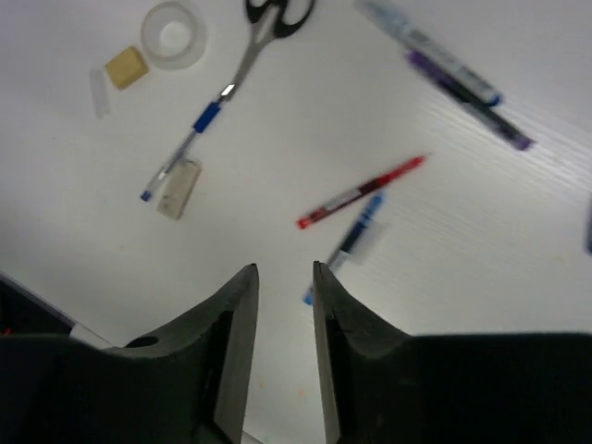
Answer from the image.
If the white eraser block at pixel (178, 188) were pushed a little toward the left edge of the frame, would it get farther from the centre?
yes
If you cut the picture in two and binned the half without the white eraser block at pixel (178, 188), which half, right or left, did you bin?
right
